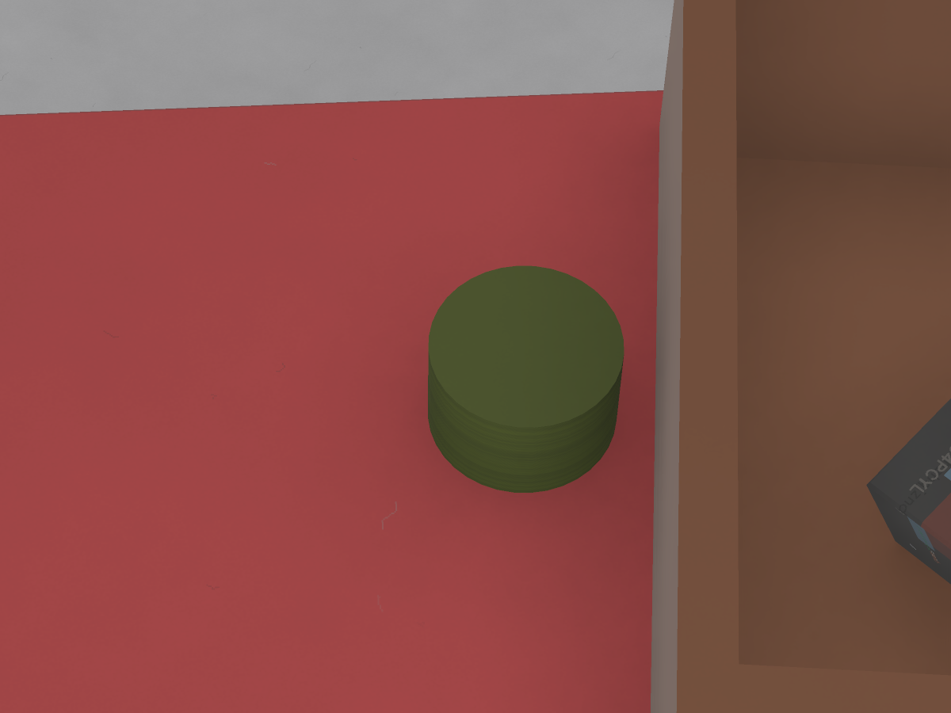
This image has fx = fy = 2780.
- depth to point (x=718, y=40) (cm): 60
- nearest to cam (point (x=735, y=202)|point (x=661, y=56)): point (x=735, y=202)
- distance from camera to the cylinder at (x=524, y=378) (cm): 61
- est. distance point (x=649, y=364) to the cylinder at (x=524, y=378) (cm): 5
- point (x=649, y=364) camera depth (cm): 65
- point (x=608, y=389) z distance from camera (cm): 61
